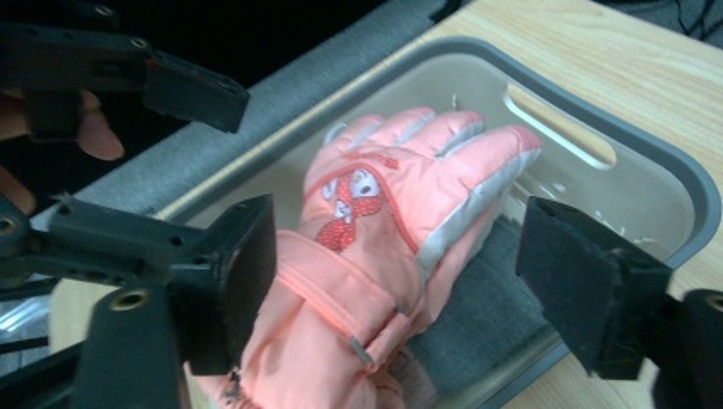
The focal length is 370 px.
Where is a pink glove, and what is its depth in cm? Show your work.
Pixel: (410, 176)
Endpoints: (300, 227), (442, 305)
Span in the image = √((442 - 300)² + (305 - 227)²) = 162 px
Physical span ≈ 7.7 cm
Depth = focal length · physical span / span in the image = 370 · 7.7 / 162 = 17.6 cm
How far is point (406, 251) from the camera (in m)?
0.16
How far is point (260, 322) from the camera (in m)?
0.13
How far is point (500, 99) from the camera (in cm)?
25.6
